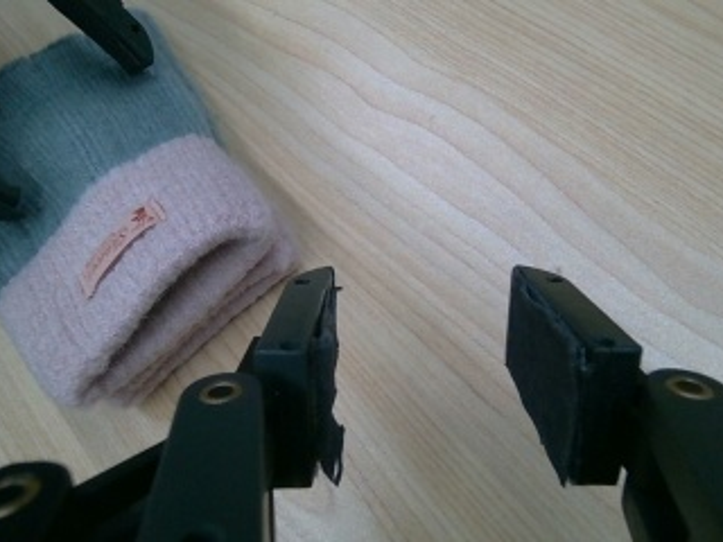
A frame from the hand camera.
Determine the 3D coordinates of the pink cuff in the camera frame, defined as x right, y down, z forward, and express them in centimeters.
(-7.4, 2.0, 13.1)
In the camera's frame, with x right, y down, z forward, what is the (x, y, z) position of the small pink label in centimeters?
(-6.8, -1.6, 14.2)
